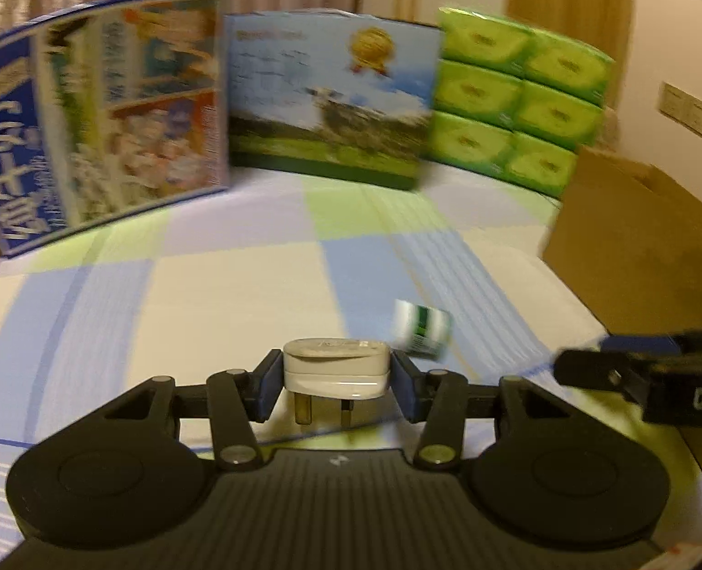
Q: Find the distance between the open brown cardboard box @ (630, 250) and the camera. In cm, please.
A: approx. 21.5 centimeters
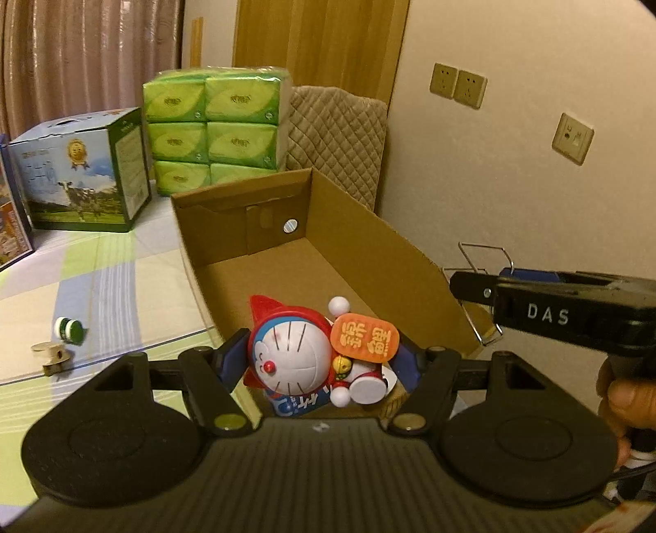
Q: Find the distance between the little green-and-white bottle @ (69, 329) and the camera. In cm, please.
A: approx. 28.4 centimeters
